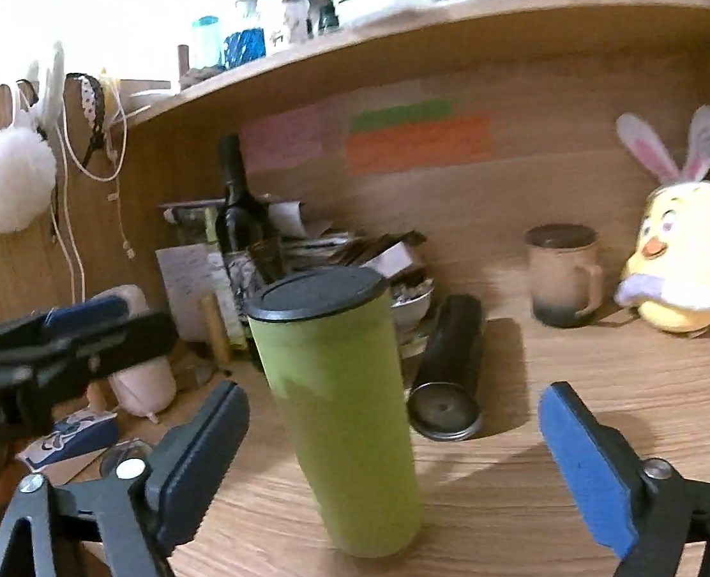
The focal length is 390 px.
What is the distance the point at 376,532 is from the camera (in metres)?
0.190

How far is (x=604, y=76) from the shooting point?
382 millimetres

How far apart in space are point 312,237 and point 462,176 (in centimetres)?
22.3

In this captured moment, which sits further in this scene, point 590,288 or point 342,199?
point 342,199

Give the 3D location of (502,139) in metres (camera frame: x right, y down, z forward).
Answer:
(0.193, -0.199, 0.472)

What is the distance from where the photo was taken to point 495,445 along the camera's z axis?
0.964ft

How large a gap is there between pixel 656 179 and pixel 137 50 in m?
0.860

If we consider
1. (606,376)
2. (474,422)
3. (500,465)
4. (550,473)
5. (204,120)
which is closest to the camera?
(550,473)

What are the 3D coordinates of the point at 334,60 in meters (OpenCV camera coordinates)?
(-0.025, -0.225, 0.346)

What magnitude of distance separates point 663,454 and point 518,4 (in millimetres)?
375

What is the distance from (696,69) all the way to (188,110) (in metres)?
0.669

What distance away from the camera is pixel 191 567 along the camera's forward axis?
216 millimetres

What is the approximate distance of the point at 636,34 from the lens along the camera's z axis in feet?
0.889

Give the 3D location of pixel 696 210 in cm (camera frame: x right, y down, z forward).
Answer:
(35.9, -8.3, 29.5)

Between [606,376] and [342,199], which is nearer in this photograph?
[606,376]

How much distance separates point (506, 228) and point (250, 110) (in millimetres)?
404

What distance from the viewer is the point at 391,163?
1.776ft

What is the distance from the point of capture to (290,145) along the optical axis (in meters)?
0.588

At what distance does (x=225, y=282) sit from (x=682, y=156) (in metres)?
0.645

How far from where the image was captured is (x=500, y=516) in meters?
0.223

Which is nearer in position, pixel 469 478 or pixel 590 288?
pixel 469 478

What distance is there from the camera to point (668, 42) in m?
0.279

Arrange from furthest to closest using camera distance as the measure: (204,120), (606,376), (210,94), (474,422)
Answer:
(204,120)
(210,94)
(606,376)
(474,422)
